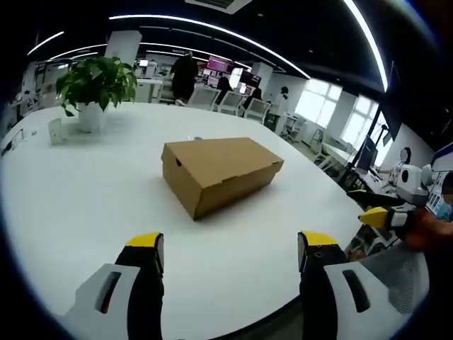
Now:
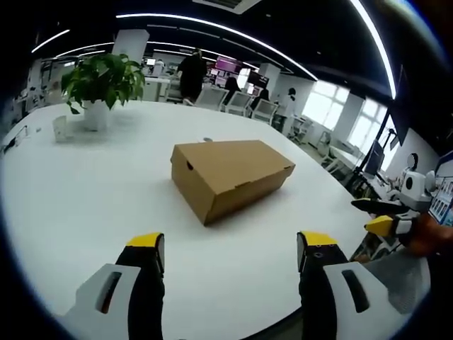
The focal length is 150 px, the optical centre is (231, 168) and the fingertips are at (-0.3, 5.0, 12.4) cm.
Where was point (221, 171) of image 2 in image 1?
[208, 166]
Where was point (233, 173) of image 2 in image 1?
[221, 169]
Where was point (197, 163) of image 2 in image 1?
[186, 159]
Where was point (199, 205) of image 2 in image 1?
[188, 200]
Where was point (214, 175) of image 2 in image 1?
[202, 170]
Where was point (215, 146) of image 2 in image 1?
[204, 144]
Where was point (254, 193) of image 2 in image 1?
[244, 188]
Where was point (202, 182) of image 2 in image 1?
[190, 177]
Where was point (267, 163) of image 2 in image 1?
[255, 159]
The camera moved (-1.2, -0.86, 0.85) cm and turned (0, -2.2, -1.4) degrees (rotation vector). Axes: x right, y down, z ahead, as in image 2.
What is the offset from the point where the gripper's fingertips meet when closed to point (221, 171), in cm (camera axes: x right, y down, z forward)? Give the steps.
Match in image 1: (208, 166)
Lens distortion: small
Without the rotation = (208, 166) rotated by (0, 2.2, 1.4) degrees = (214, 166)
Parallax in x = 214 - 221 = -7 px, too small to triangulate
Depth by eye ≈ 26.7 cm
Right of the camera ≈ -1.9 cm
Down from the camera ≈ 0.4 cm
From the fingertips = (right, down, depth) - fingertips = (-1.9, 0.4, 26.7) - (-0.3, 5.0, 12.4) = (-1.6, -4.6, 14.3) cm
Between the fingers? no
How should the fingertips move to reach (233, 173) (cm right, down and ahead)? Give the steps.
Match in image 1: (221, 169)
Lens distortion: small
Without the rotation = (221, 169) rotated by (0, 2.2, 1.4) degrees = (227, 169)
Parallax in x = 227 - 233 = -6 px, too small to triangulate
Depth by eye ≈ 27.2 cm
Right of the camera ≈ 0.2 cm
Down from the camera ≈ 0.9 cm
From the fingertips = (right, down, depth) - fingertips = (0.2, 0.9, 27.2) - (-0.3, 5.0, 12.4) = (0.5, -4.1, 14.8) cm
Between the fingers? no
